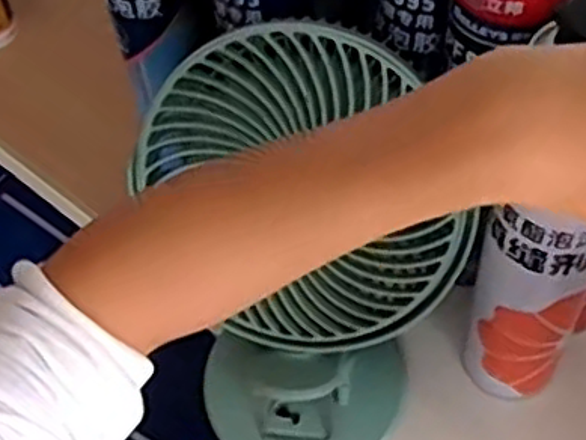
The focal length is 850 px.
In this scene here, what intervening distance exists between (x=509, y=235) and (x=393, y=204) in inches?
7.65

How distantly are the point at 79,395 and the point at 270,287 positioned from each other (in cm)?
8.6

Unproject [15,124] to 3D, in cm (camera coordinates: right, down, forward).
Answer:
(-35.5, -12.3, 107.4)

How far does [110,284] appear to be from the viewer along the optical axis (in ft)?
1.164

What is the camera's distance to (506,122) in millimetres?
247

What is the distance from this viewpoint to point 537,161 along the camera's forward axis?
9.47 inches

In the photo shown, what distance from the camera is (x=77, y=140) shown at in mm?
1140

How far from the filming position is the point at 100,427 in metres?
0.347

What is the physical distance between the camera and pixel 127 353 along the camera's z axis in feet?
1.221

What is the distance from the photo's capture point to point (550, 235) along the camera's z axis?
0.435m

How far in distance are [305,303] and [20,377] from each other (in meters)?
0.248

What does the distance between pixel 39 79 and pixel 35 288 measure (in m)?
0.747

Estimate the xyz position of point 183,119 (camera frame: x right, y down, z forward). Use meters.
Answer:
(-0.070, -0.064, 0.536)

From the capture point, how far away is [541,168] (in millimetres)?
240

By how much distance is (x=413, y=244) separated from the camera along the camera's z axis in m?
0.513

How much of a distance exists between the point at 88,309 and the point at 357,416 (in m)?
0.284

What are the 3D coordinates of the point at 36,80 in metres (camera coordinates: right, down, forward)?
(-0.319, -0.174, 1.040)

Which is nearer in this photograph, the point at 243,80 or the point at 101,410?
the point at 101,410
